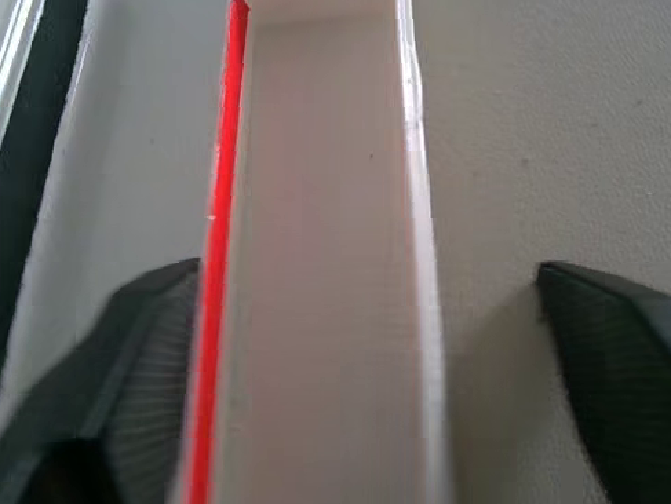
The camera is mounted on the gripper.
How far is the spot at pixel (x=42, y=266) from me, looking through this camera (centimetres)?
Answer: 10.7 cm
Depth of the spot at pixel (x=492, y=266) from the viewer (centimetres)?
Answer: 10.2 cm
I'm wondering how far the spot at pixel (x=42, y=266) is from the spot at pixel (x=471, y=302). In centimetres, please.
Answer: 8.3 cm
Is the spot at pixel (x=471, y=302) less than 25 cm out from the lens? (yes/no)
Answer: yes
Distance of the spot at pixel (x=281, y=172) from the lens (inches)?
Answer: 4.5 in
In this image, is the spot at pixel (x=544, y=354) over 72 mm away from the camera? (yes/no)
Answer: yes
